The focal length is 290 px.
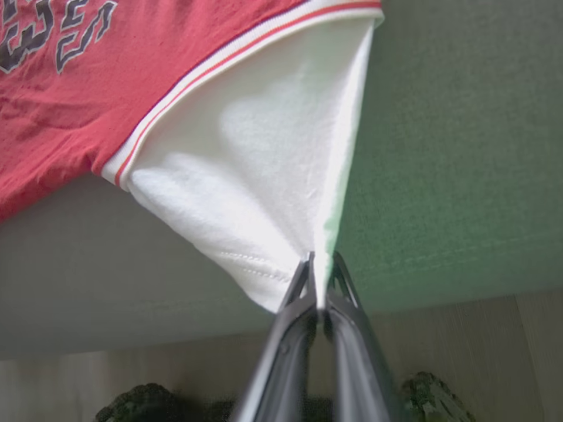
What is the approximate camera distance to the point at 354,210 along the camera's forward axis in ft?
0.481

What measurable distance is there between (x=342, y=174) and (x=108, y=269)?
0.629 feet

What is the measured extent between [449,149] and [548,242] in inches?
2.37

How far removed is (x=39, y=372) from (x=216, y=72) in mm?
1110

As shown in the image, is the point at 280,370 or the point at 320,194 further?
the point at 320,194

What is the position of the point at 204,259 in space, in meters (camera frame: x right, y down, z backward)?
(-0.047, 0.030, -0.188)

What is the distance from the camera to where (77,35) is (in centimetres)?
20.3

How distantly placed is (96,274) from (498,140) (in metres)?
0.269

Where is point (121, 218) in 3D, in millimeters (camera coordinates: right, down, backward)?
(-108, 5, -211)

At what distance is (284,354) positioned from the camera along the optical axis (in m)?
0.066

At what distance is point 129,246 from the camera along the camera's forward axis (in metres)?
0.211

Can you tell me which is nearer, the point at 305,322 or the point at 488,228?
the point at 305,322

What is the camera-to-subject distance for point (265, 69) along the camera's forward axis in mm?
133

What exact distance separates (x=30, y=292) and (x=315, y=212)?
28.2 cm

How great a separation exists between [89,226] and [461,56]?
0.835ft

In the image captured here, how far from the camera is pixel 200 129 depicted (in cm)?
15.0

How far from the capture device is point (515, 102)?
112mm

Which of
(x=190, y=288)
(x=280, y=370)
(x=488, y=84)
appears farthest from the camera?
(x=190, y=288)

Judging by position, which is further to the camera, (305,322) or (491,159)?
(491,159)

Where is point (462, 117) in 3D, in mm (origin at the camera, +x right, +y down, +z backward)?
(81, -42, -122)

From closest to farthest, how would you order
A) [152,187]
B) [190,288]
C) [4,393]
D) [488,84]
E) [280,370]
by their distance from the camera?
[280,370], [488,84], [152,187], [190,288], [4,393]

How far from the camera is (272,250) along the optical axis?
0.414ft

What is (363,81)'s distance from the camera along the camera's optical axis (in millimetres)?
118
